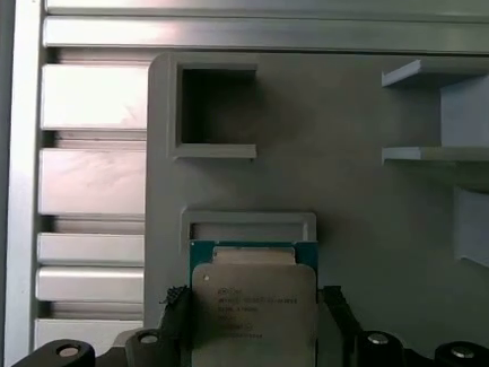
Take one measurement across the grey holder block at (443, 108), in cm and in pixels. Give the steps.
Real size ≈ 3.7 cm
Edges: (443, 63), (443, 160)
Apparent size = 160 - 63 = 97 px
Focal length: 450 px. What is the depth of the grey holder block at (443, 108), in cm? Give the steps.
Distance from the camera = focal length × real size / apparent size = 450 × 3.7 / 97 = 17.2 cm
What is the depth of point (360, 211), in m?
0.204
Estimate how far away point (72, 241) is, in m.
0.210
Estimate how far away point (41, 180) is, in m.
0.211
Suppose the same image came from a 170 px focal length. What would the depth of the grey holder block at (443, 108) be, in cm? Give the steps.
Distance from the camera = focal length × real size / apparent size = 170 × 3.7 / 97 = 6.5 cm
